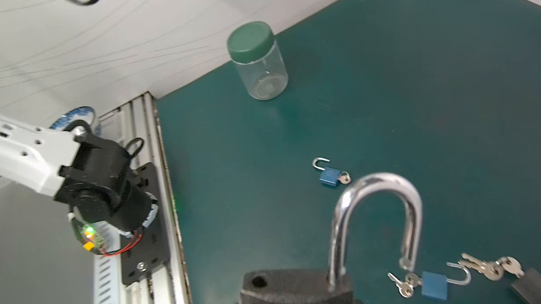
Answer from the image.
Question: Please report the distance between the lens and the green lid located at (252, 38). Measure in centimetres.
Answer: 49.1 centimetres

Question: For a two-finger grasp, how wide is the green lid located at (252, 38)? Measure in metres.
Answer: 0.080 metres

